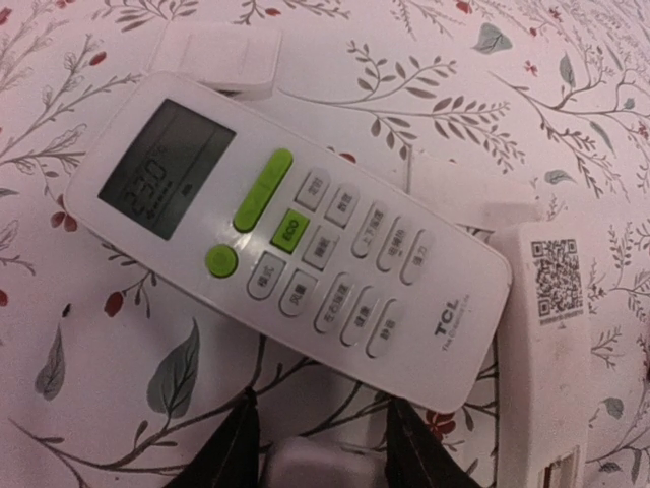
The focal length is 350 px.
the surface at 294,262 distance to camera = 9.1 cm.
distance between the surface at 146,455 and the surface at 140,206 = 7.9 cm.
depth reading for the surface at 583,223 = 13.5 cm.
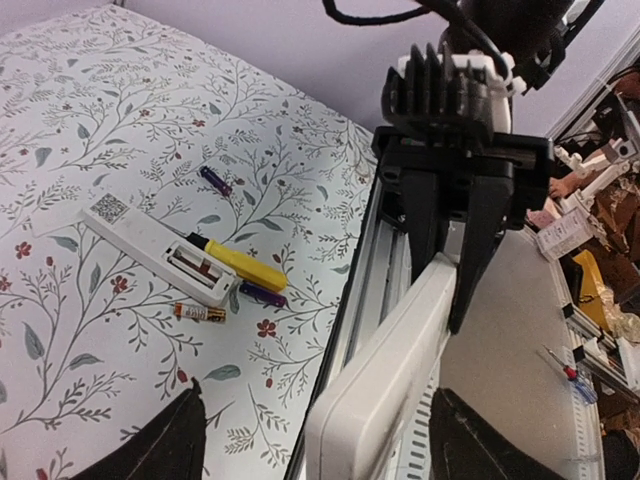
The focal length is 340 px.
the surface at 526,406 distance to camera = 36.5 cm.
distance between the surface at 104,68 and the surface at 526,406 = 77.9 cm.
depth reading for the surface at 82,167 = 29.3 cm.
